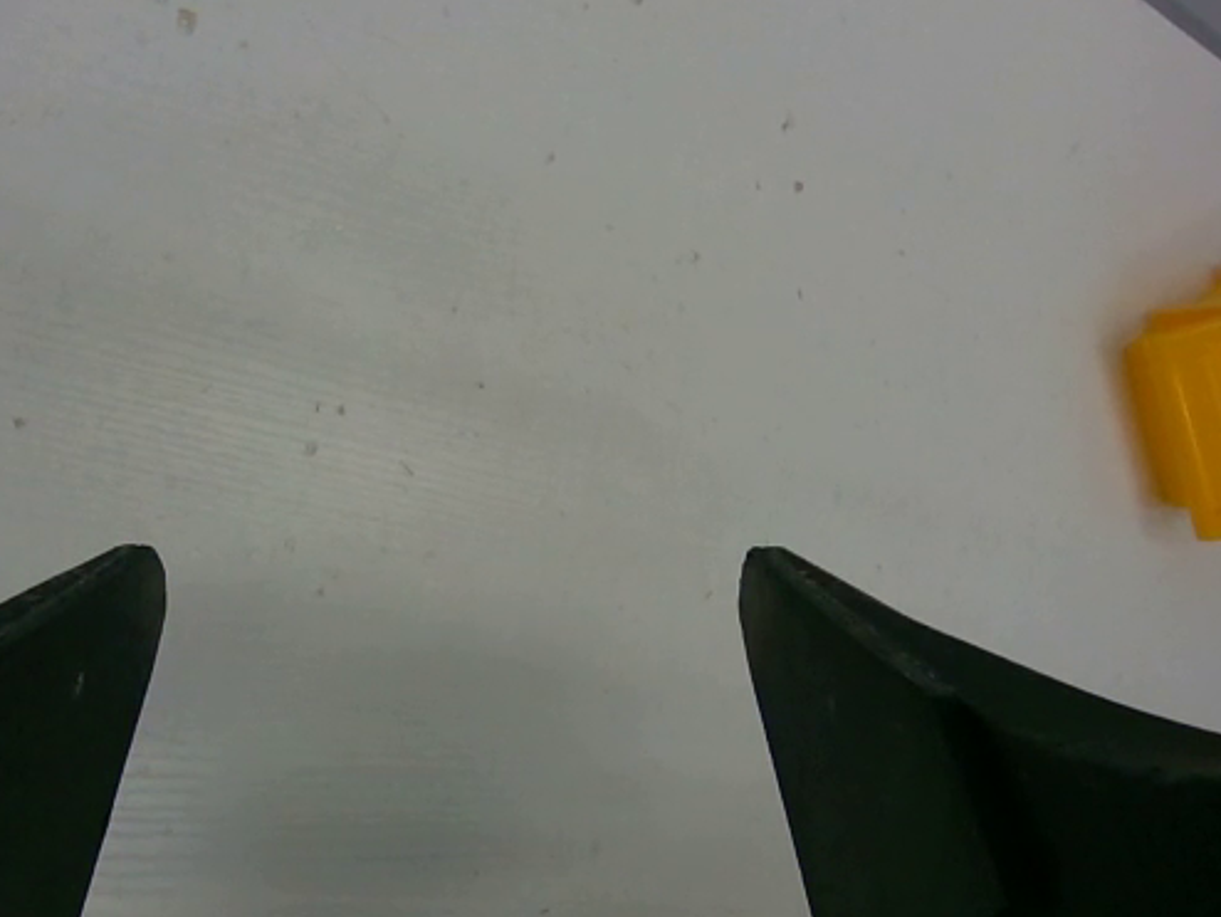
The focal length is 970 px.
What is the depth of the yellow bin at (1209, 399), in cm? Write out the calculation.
Actual size ~ 13.2 cm
Opposite edges: (1195, 297), (1195, 532)
Apparent size = 532 - 297 = 235 px
Depth = focal length * actual size / apparent size = 970 * 13.2 / 235 = 54.5 cm
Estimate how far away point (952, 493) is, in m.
0.47
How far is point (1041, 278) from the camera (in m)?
0.51
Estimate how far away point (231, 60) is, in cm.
30.2
